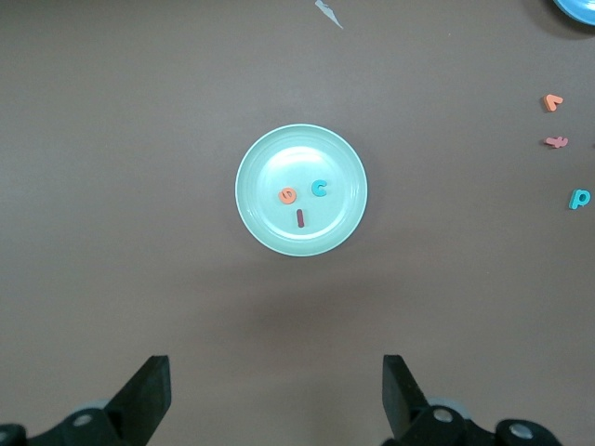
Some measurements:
Q1. i wonder if the blue plate at (302, 162) is wider than 140 mm
Format: JSON
A1. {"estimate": true}

Q2. Compute the depth of the blue plate at (302, 162) in camera coordinates. (in millimeters) Format: JSON
A2. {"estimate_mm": 550}

